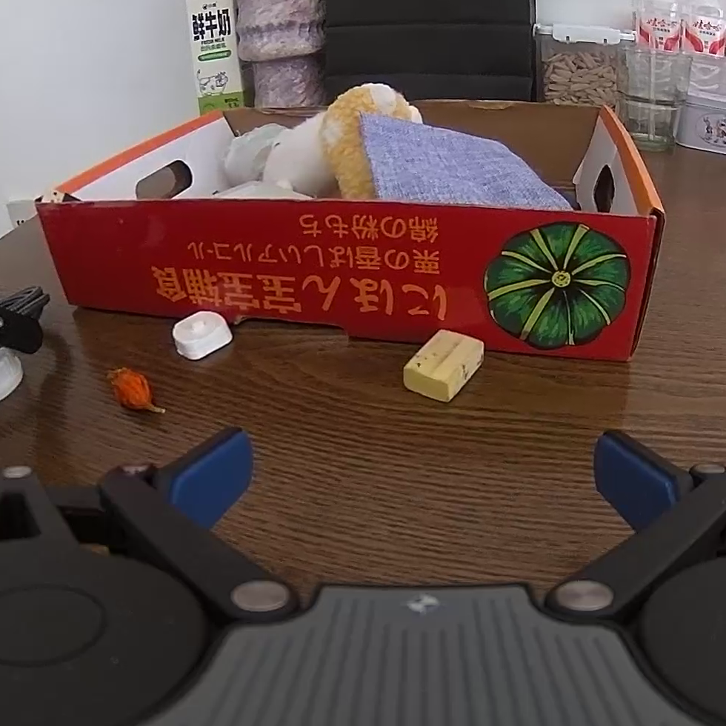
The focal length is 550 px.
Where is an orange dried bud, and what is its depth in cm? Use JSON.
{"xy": [132, 388], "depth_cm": 21.3}
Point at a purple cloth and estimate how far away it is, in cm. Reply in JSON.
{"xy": [447, 170], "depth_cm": 29.0}
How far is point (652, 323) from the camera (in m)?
0.262
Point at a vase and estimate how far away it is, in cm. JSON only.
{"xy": [280, 25], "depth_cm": 62.0}
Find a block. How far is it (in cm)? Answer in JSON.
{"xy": [444, 355], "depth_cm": 22.7}
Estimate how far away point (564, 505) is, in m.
0.171
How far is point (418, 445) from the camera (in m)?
0.199
